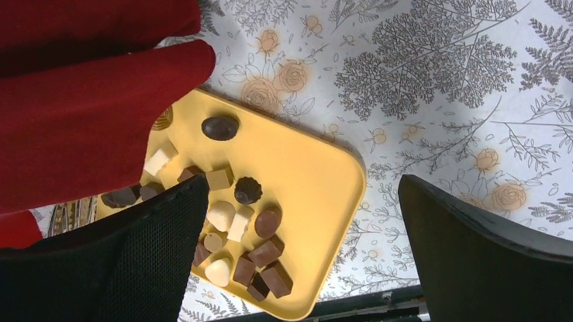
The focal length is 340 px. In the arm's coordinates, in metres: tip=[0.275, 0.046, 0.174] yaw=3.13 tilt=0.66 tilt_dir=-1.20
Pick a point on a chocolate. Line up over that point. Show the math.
Chocolate: at (219, 126)
Where the gripper would land: (357, 112)
Offset right in the picture ~ -0.129 m
Offset up in the picture ~ -0.015 m
Picture right, in the arm's axes = (cos(yaw), sin(yaw)) = (cos(3.13), sin(3.13)) = (-1.000, 0.012)
Picture up, in the arm's axes = (-sin(yaw), cos(yaw)) = (-0.012, -1.000)
Move = offset right * picture right + offset up * picture up = -0.129 * (-1.000, 0.012) + (-0.015) * (-0.012, -1.000) = (0.129, 0.013) m
Target = tip + move = (0.275, 0.046) + (0.129, 0.013) = (0.404, 0.059) m
Distance to move = sqrt(0.129**2 + 0.013**2) = 0.130 m
Lined up before moving (within 0.02 m)? 0.130 >= 0.02, so no
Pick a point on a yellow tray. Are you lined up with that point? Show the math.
Yellow tray: at (308, 174)
Where the gripper would land: (357, 112)
Offset right in the picture ~ -0.045 m
Offset up in the picture ~ -0.065 m
Picture right, in the arm's axes = (cos(yaw), sin(yaw)) = (cos(3.13), sin(3.13)) = (-1.000, 0.012)
Picture up, in the arm's axes = (-sin(yaw), cos(yaw)) = (-0.012, -1.000)
Move = offset right * picture right + offset up * picture up = -0.045 * (-1.000, 0.012) + (-0.065) * (-0.012, -1.000) = (0.046, 0.064) m
Target = tip + move = (0.275, 0.046) + (0.046, 0.064) = (0.321, 0.110) m
Distance to move = sqrt(0.046**2 + 0.064**2) = 0.079 m
Lined up (within 0.02 m)? 0.079 >= 0.02, so no
